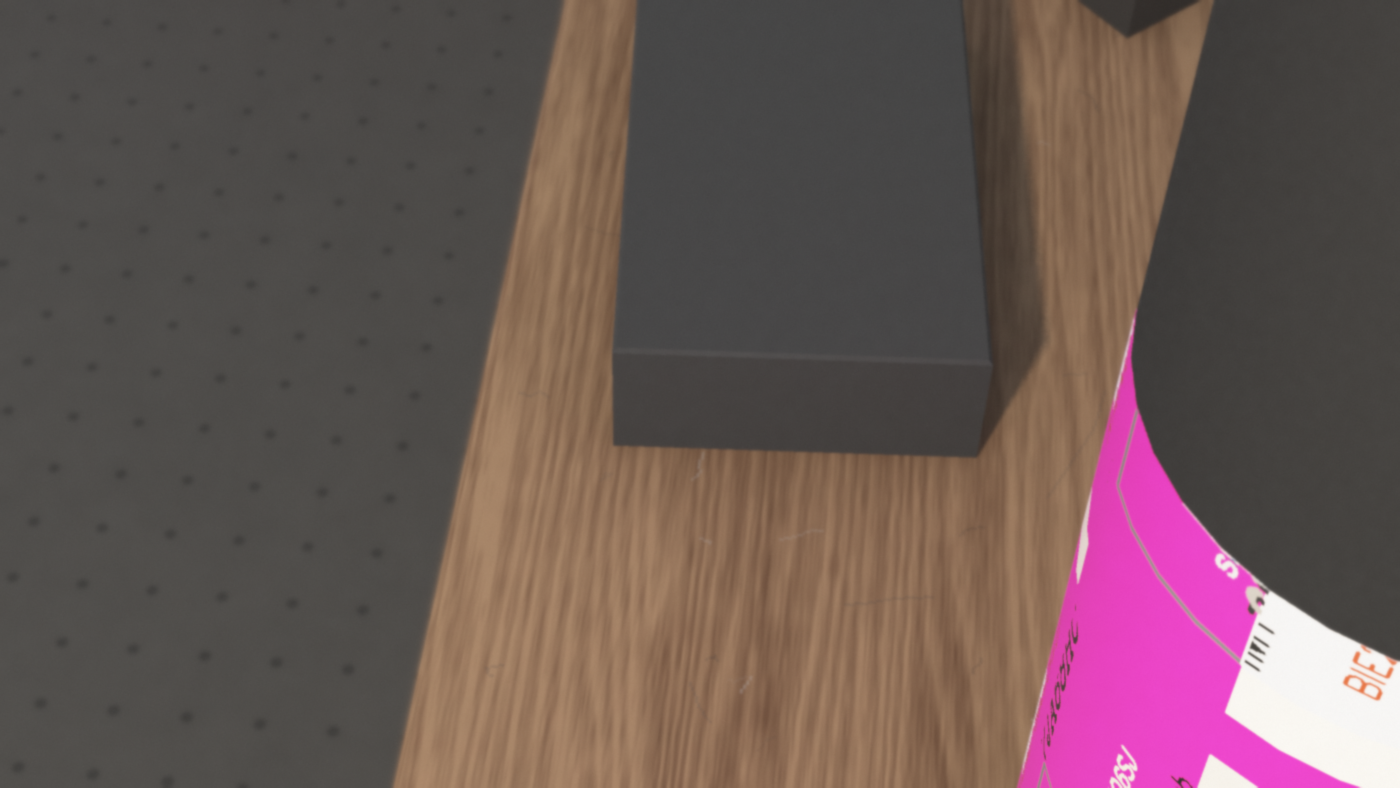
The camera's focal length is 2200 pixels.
**Question:** How far away does the box at <801, 231> sit from the point where this was shot? No need to be exact.
**Answer:** 18 inches or so.

**Question:** Which is nearest the camera out of the spot at pixel <1338, 456> and the spot at pixel <1063, 580>?
**Answer:** The spot at pixel <1338, 456> is the nearer one.

**Question:** Give me the direct distance from the box at <801, 231> to the spot at pixel <207, 578>. No need to be exact.
**Answer:** I'd say 44 inches.

**Question:** What's the depth of the spot at pixel <767, 200> in this frame? No need to be exact.
**Answer:** About 18 inches.

**Question:** Between the spot at pixel <618, 340> and the spot at pixel <207, 578>, what's closest to the camera?
**Answer:** The closer one is the spot at pixel <618, 340>.

